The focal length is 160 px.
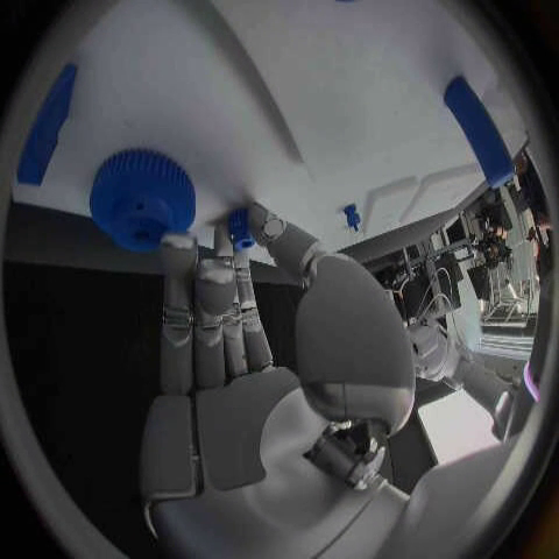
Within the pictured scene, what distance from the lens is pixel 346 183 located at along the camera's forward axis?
106mm

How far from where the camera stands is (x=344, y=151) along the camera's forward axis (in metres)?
0.08

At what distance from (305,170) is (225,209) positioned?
0.195ft

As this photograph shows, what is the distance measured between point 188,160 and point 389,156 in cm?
12.7

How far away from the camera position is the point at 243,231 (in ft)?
0.37

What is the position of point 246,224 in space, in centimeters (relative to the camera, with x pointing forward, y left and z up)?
(10.9, 2.1, 3.2)

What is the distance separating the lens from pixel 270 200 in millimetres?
112

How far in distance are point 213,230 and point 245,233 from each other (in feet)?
0.12

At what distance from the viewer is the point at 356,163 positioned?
87mm

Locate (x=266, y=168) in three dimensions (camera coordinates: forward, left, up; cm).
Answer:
(8.2, 0.5, 5.2)

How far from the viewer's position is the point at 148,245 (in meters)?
0.07

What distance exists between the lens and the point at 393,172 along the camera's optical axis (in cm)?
9.7

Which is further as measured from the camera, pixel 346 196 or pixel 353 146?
pixel 346 196

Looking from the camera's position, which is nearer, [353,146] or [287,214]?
[353,146]

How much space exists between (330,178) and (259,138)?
6.0 cm

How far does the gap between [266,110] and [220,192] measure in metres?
0.05

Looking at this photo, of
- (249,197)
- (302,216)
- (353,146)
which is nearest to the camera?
(353,146)

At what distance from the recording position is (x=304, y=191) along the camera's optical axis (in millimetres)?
110

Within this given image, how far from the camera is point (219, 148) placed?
0.06 meters

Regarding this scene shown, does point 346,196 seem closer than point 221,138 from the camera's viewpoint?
No

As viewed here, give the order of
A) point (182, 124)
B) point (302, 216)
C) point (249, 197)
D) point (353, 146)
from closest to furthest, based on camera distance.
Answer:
point (182, 124) < point (353, 146) < point (249, 197) < point (302, 216)

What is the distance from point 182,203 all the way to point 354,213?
0.477ft

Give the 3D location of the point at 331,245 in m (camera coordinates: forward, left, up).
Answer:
(0.253, -0.094, 0.047)
